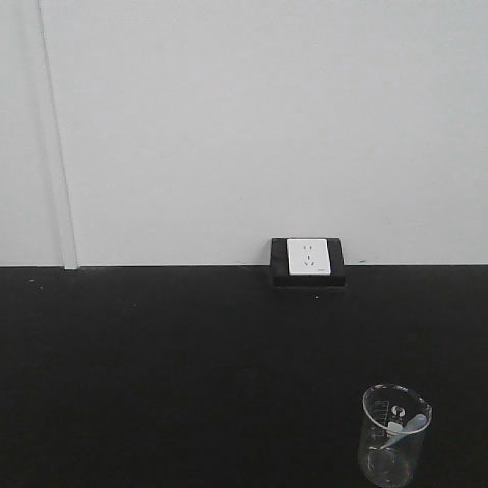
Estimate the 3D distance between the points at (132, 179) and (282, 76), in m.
0.355
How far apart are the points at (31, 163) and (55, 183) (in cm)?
6.4
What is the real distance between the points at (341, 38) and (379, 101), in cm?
14.1
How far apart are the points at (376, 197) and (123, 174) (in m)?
0.518
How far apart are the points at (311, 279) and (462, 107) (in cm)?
44.6
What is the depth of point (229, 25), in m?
0.903
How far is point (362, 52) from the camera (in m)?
0.929
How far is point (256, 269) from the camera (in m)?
1.101
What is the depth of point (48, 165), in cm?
100.4
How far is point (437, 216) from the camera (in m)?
1.076
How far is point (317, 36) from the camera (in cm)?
91.7
